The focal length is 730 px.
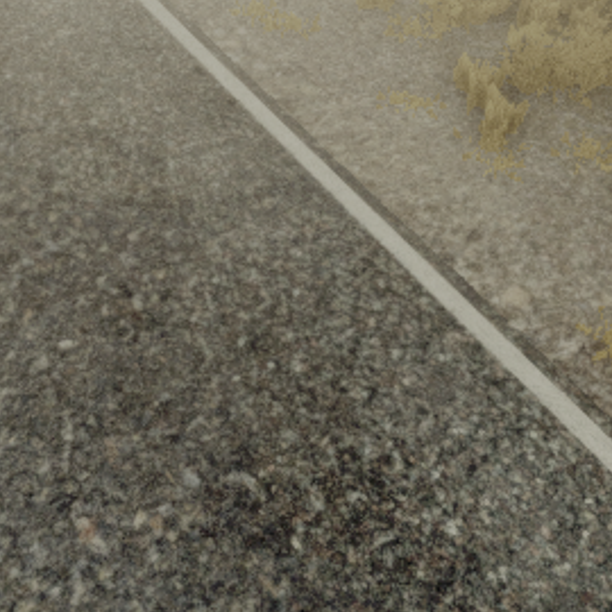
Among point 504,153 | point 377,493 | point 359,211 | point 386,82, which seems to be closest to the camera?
point 377,493

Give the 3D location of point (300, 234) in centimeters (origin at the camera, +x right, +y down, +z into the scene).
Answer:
(-1, -53, 521)

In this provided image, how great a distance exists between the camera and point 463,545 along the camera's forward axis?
379 cm

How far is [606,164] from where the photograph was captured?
5.84 m

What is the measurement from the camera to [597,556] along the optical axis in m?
3.72

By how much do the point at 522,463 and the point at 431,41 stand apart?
4732 millimetres

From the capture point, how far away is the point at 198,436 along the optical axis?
4.23 meters

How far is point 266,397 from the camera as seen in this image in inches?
172

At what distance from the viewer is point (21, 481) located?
412 cm

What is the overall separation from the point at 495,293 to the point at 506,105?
191cm

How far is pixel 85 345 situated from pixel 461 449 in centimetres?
227

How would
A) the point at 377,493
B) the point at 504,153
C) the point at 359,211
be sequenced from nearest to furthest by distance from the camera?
the point at 377,493, the point at 359,211, the point at 504,153

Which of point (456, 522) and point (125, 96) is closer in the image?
point (456, 522)

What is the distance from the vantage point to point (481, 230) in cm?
542

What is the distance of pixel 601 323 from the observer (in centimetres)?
482

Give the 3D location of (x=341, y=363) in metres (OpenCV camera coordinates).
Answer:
(0.24, 0.32, 4.50)

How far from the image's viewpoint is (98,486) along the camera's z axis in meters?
4.08

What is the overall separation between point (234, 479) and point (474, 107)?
4.05 m

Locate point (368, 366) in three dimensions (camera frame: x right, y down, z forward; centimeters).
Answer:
(41, 34, 448)

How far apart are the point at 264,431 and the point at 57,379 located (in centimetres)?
121

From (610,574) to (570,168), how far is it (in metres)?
3.38

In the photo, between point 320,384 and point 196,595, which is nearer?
point 196,595

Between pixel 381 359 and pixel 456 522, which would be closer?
pixel 456 522
